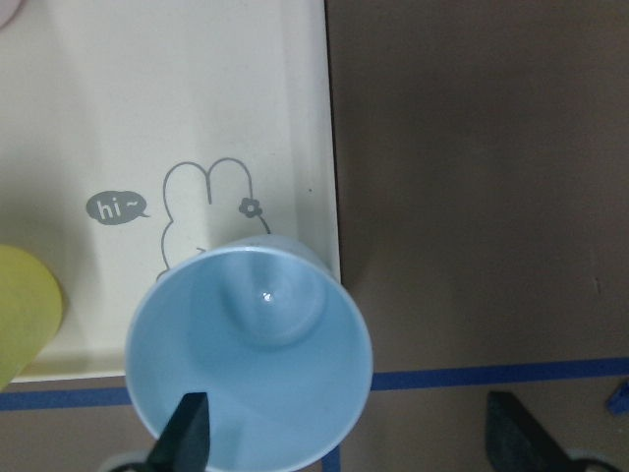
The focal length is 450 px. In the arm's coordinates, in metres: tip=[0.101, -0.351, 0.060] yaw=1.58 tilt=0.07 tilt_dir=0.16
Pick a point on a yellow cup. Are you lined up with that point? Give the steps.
Yellow cup: pixel (31, 305)
Spot straight below the gripper: (352, 401)
Offset right in the image ≈ -0.136 m
Offset up in the image ≈ 0.022 m
Image right, in the arm's axes = (cos(yaw), sin(yaw)) = (cos(1.58), sin(1.58)) = (-0.009, 1.000)
Image up, in the arm's axes = (-sin(yaw), cos(yaw)) = (-1.000, -0.009)
Move = offset right × image right + offset up × image up = -0.136 × (-0.009, 1.000) + 0.022 × (-1.000, -0.009) = (-0.021, -0.136) m
New position = tip + move = (0.101, -0.351) + (-0.021, -0.136) = (0.080, -0.487) m
Length of the move = √((-0.021)² + (-0.136)²) = 0.138 m
Lined up (within 0.02 m)? 0.138 ≥ 0.02, so no
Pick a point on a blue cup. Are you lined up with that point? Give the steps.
Blue cup: pixel (250, 324)
Spot straight below the gripper: (352, 401)
Offset right in the image ≈ -0.043 m
Offset up in the image ≈ 0.008 m
Image right, in the arm's axes = (cos(yaw), sin(yaw)) = (cos(1.58), sin(1.58)) = (-0.009, 1.000)
Image up, in the arm's axes = (-sin(yaw), cos(yaw)) = (-1.000, -0.009)
Move = offset right × image right + offset up × image up = -0.043 × (-0.009, 1.000) + 0.008 × (-1.000, -0.009) = (-0.008, -0.043) m
New position = tip + move = (0.101, -0.351) + (-0.008, -0.043) = (0.093, -0.394) m
Length of the move = √((-0.008)² + (-0.043)²) = 0.044 m
Lined up (within 0.02 m)? 0.044 ≥ 0.02, so no
